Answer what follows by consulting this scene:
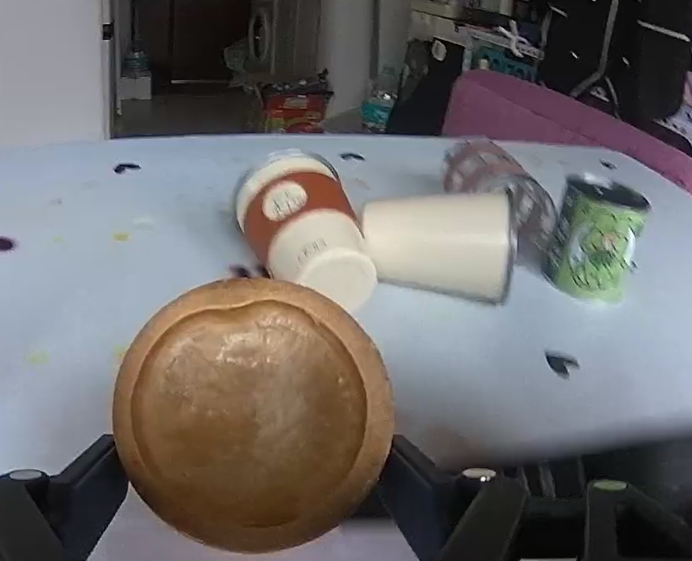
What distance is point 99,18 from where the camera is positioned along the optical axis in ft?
7.062

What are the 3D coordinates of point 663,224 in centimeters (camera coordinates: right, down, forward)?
(38.5, -7.0, 65.0)

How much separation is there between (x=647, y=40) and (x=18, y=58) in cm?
226.9

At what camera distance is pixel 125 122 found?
129.79 inches

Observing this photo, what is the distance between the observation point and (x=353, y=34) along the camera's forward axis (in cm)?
252.6

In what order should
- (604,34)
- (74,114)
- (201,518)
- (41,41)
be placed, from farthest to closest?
(74,114) > (41,41) > (604,34) > (201,518)

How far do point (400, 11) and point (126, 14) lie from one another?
2.203 meters

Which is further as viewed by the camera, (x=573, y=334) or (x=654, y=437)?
(x=573, y=334)

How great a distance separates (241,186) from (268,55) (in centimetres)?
360.9

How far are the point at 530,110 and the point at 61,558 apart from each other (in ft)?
4.044

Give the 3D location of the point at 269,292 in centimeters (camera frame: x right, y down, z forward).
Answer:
(-1.6, 0.3, 12.7)

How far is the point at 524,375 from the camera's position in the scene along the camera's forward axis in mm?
359

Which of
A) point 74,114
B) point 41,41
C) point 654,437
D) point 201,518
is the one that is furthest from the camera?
point 74,114

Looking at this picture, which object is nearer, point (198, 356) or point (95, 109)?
point (198, 356)

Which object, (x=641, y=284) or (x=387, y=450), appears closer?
(x=387, y=450)

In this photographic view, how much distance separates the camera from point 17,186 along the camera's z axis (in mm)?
510

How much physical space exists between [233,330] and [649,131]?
3.647 ft

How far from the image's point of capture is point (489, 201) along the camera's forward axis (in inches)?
15.54

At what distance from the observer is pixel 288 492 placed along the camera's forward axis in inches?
4.62

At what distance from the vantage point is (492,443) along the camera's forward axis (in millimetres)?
302

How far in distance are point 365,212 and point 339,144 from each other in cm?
33.6

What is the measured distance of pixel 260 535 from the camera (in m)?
0.116

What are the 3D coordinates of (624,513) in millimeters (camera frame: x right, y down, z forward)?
(48, 37, 87)
